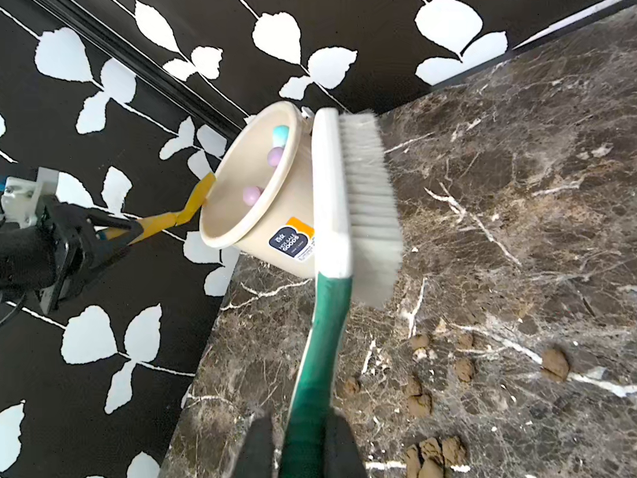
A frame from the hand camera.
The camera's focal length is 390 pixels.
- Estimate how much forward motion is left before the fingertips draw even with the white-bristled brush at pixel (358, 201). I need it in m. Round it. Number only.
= 0.06
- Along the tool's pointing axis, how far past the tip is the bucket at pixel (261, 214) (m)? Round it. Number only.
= 0.34
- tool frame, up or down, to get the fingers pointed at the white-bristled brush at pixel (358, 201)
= up
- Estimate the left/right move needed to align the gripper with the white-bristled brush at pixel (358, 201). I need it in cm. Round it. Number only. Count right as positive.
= +2
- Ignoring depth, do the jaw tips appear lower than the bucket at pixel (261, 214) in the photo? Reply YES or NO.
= YES
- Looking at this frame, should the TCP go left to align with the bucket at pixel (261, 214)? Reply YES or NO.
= YES
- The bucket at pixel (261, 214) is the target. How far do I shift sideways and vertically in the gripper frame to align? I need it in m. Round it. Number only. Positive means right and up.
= (-0.04, -0.12)
